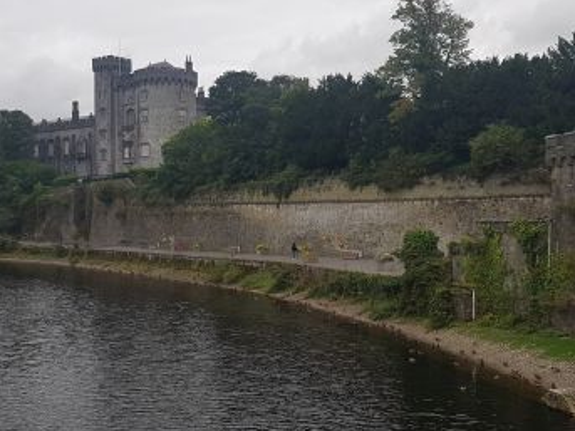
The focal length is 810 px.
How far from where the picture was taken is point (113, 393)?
28.5 meters

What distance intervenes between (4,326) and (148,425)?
21686 mm

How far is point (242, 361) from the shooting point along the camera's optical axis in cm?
3376

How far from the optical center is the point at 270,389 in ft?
94.8

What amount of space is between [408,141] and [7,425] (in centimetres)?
4431

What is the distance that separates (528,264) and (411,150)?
29.0 metres

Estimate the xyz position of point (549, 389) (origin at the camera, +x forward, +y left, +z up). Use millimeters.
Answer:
(27121, -8618, -5755)

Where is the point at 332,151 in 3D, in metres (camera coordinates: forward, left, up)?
(70.23, -3.91, 5.54)

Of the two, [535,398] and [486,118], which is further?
[486,118]

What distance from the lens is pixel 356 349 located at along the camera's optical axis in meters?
35.8

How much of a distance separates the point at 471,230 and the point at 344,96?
24.6 meters

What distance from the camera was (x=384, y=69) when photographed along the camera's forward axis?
7459 centimetres

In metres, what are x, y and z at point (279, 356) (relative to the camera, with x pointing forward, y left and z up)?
(34.61, 0.37, -6.03)

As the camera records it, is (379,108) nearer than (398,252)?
No

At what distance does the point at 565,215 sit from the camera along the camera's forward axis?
33.1 metres

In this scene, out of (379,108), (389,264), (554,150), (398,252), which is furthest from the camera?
(379,108)

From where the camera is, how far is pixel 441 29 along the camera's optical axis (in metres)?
74.6

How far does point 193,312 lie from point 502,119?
26327 millimetres

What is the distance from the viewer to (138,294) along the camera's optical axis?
5769 cm

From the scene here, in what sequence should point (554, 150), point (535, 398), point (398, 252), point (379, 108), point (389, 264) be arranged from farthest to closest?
point (379, 108) > point (389, 264) > point (398, 252) > point (554, 150) > point (535, 398)

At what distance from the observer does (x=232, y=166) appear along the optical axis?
7922 cm

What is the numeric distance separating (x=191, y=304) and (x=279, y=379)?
72.0ft

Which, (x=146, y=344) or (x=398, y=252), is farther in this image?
(x=398, y=252)
